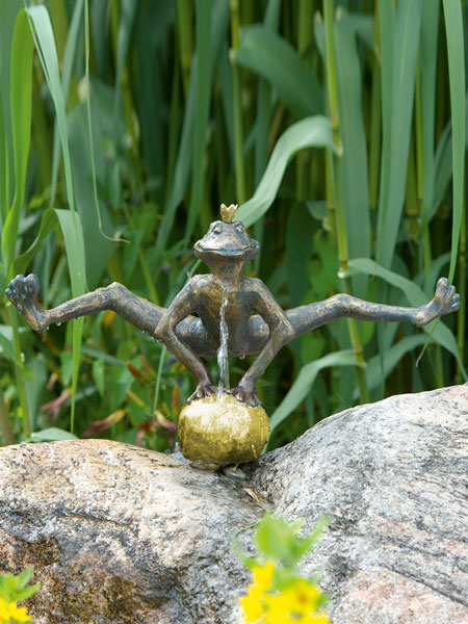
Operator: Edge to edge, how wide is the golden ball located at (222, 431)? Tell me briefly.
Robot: 0.071 m wide.
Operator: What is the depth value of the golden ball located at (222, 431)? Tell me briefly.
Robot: It's roughly 0.997 m from the lens.
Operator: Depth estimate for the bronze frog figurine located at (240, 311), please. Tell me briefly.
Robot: Roughly 1.019 m.
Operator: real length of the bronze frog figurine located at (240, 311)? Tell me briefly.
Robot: Maybe 0.358 m.
